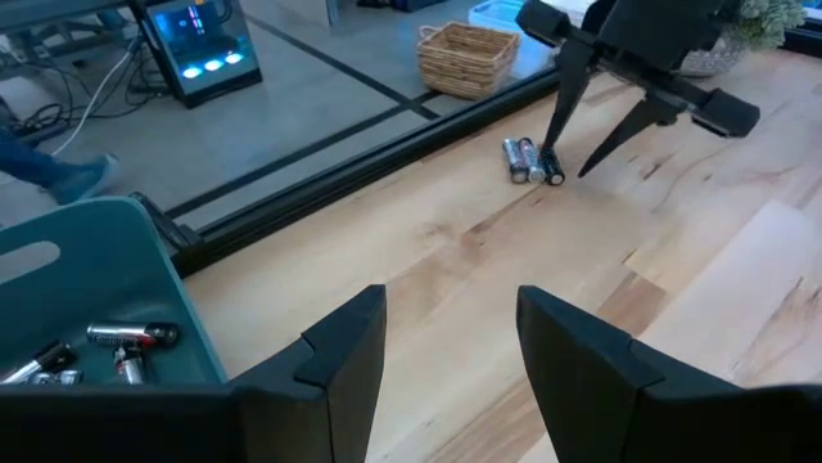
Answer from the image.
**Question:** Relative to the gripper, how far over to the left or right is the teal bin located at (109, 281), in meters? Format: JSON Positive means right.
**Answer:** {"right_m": -0.19}

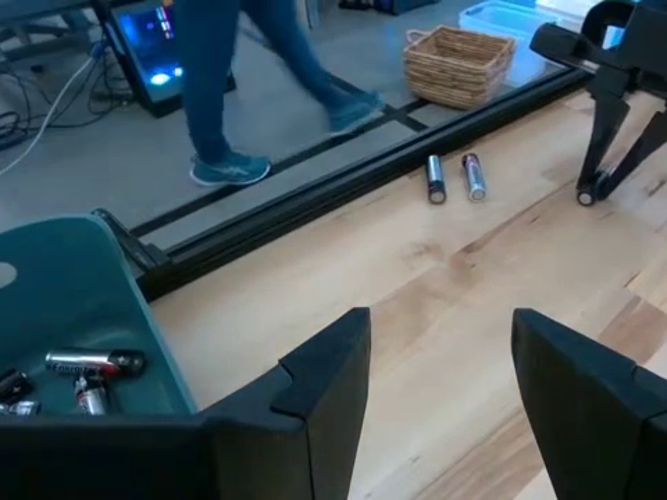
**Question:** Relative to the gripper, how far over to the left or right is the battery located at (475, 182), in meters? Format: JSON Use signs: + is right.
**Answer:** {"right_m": 0.05}

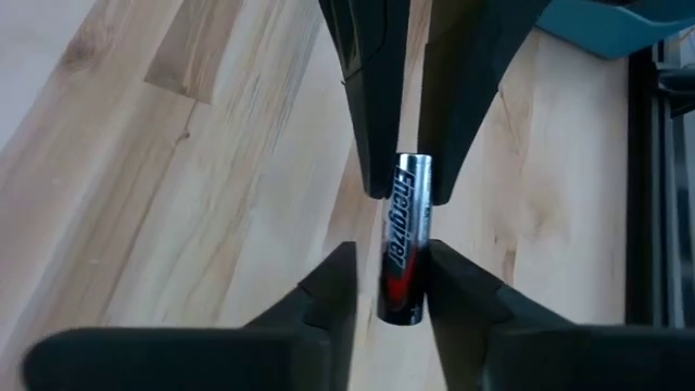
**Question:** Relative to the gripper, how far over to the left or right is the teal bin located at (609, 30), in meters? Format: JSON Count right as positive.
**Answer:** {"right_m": 0.19}

